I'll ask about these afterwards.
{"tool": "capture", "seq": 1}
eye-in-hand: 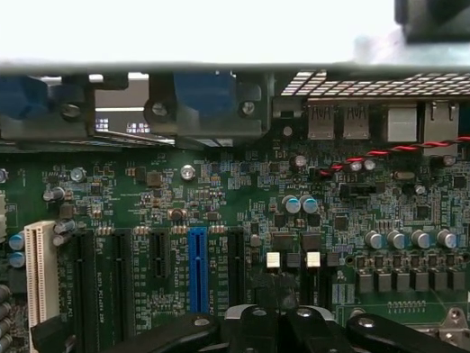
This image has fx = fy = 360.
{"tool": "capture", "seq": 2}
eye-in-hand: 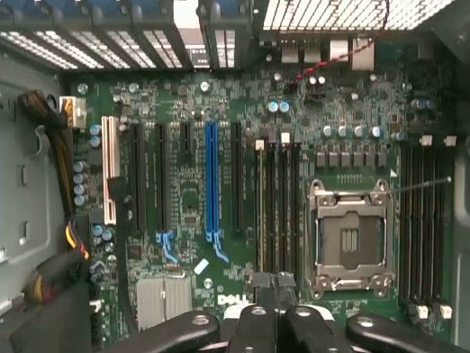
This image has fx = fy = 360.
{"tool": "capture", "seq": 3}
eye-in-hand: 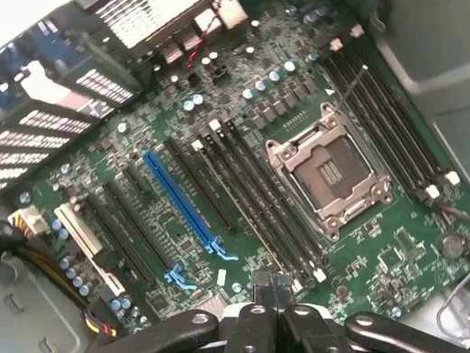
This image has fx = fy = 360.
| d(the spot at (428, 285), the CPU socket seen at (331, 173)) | 0.132 metres |
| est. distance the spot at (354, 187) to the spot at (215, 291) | 0.148 metres |
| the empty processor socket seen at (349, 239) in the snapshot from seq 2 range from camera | 0.300 metres |
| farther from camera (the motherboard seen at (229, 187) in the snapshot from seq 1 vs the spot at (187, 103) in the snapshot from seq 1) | the motherboard seen at (229, 187) in the snapshot from seq 1 |
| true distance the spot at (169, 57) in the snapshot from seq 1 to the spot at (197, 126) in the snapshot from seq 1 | 0.041 metres |
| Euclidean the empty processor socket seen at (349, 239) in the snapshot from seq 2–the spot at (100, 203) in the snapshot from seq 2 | 0.213 metres |
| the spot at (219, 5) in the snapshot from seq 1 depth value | 0.041 metres |
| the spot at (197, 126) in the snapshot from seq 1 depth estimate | 0.084 metres |
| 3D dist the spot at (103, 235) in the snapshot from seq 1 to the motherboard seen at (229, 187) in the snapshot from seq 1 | 0.073 metres |
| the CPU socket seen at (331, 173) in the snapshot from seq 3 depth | 0.299 metres |
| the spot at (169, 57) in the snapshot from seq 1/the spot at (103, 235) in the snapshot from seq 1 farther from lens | the spot at (103, 235) in the snapshot from seq 1 |
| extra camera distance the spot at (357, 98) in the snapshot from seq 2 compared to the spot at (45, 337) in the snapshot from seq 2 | 0.073 metres |
